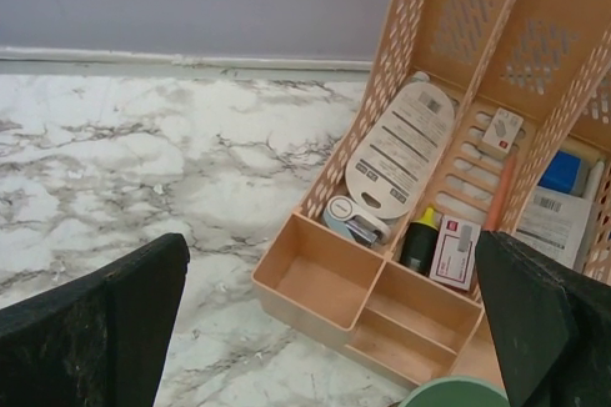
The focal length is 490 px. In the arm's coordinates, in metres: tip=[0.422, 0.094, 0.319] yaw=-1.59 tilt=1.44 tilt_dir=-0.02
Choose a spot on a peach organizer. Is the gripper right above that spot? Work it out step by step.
Peach organizer: pixel (580, 4)
Spot straight below the gripper: (321, 398)
Gap right in the picture ≈ 0.210 m
Gap up in the picture ≈ 0.279 m
Picture right, in the arm's axes = (cos(yaw), sin(yaw)) = (cos(-1.59), sin(-1.59)) = (-0.019, -1.000)
Picture up, in the arm's axes = (-sin(yaw), cos(yaw)) = (1.000, -0.019)
Move = gap right · picture right + gap up · picture up = 0.210 · (-0.019, -1.000) + 0.279 · (1.000, -0.019) = (0.275, -0.215) m
Goal = tip + move = (0.422, 0.094) + (0.275, -0.215) = (0.697, -0.121) m
Distance to move = √(0.275² + (-0.215)²) = 0.349 m
Lined up (within 0.02 m)? 0.349 ≥ 0.02, so no
